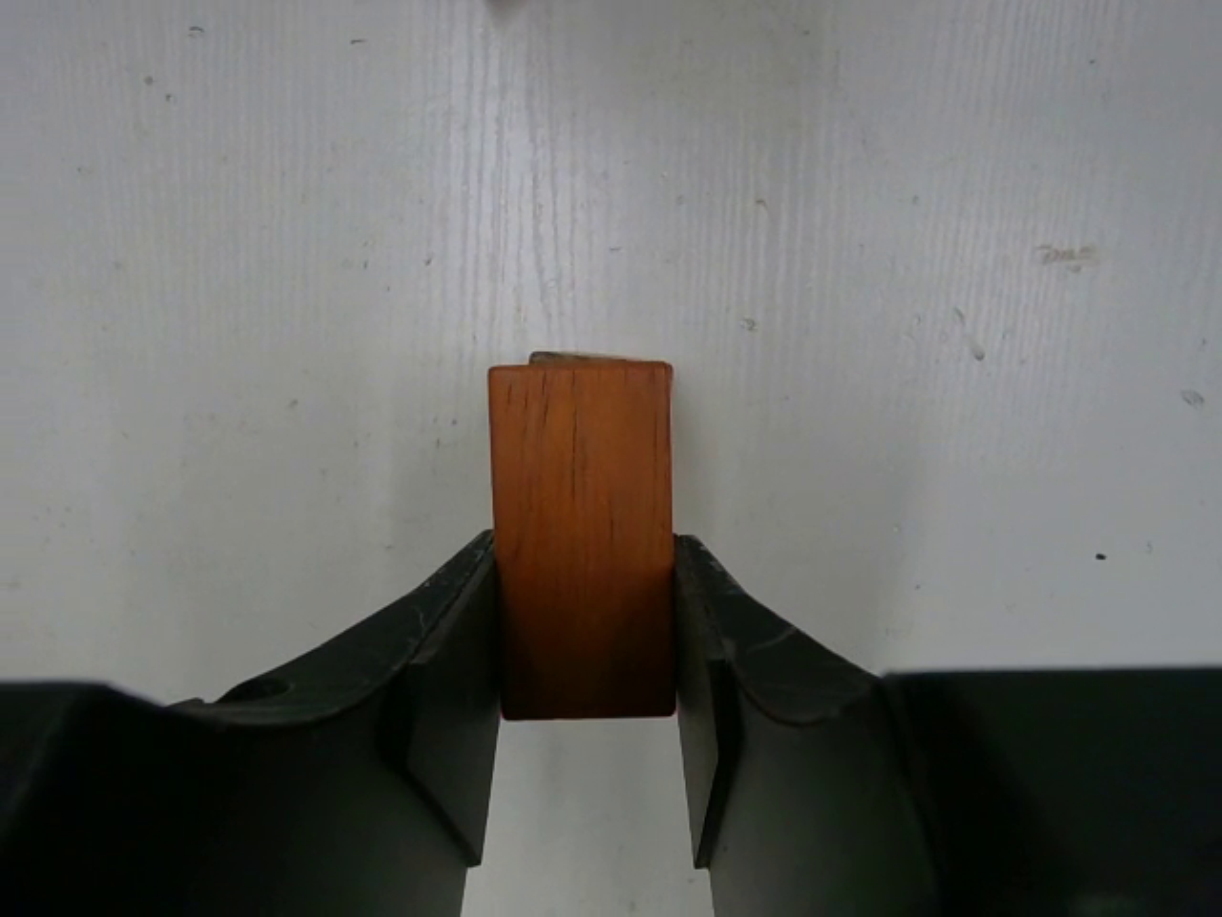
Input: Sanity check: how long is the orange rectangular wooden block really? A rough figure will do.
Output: ~6 cm
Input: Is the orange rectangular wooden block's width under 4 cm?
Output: Yes
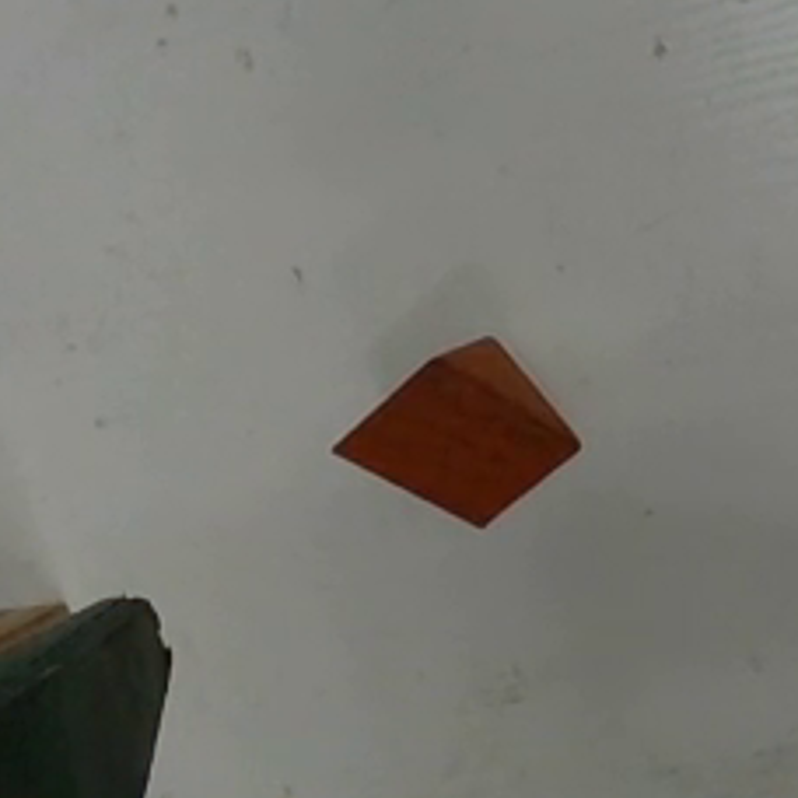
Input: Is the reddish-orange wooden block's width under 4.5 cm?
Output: Yes
